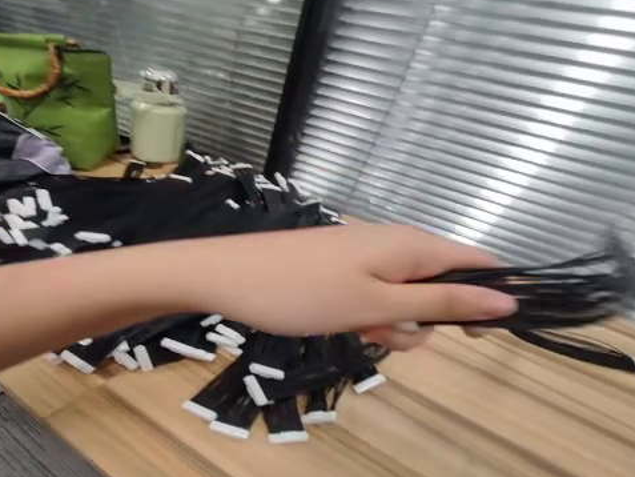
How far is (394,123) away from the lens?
364.9 cm

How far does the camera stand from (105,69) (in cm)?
62.0

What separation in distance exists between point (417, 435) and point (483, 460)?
5.8cm

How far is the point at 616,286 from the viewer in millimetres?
204

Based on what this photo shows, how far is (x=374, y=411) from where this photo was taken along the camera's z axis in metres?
0.376

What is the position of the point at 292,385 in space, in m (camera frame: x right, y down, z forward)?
(-0.024, 0.177, 0.371)

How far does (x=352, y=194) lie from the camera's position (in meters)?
3.089

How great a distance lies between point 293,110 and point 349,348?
52.8 centimetres

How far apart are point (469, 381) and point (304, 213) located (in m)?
0.337

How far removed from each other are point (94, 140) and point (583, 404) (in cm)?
81.9

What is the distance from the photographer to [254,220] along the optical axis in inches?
20.59

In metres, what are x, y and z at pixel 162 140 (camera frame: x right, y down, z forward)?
(-0.295, -0.246, 0.773)

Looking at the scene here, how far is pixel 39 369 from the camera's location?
33.4 cm

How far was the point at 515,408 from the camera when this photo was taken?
1.388ft

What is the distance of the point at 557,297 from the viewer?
0.180 m

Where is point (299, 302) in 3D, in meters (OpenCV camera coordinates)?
(-0.007, 0.030, 0.150)

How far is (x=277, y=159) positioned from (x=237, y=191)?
0.861ft
